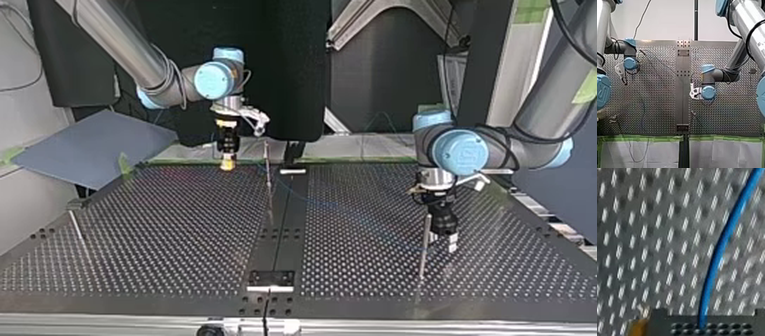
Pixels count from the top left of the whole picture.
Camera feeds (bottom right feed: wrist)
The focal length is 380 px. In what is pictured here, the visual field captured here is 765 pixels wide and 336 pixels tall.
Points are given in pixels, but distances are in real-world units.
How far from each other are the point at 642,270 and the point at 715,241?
0.064m

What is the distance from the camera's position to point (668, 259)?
30.2 cm

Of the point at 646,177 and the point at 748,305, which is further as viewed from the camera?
the point at 748,305

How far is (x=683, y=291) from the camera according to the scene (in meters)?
0.314

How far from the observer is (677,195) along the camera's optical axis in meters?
0.277

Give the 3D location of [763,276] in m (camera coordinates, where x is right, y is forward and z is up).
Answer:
(0.064, 0.296, -0.019)

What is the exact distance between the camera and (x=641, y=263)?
307mm

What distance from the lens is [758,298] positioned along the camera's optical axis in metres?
0.306

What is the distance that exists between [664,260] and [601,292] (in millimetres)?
64

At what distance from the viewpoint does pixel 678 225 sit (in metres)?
0.287

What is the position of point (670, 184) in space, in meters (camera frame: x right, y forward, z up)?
(-0.007, 0.274, 0.047)

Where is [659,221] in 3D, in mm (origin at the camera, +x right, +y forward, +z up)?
(-16, 288, 23)

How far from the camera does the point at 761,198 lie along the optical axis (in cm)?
26.8

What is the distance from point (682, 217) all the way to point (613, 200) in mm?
51

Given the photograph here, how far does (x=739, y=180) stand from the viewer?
26.5 centimetres

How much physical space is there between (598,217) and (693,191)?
0.074 metres

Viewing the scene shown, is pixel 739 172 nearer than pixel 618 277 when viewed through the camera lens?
Yes

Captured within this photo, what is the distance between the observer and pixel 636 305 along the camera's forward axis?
0.327 metres

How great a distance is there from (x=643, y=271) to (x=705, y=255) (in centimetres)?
5.2

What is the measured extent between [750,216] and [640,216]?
0.080m
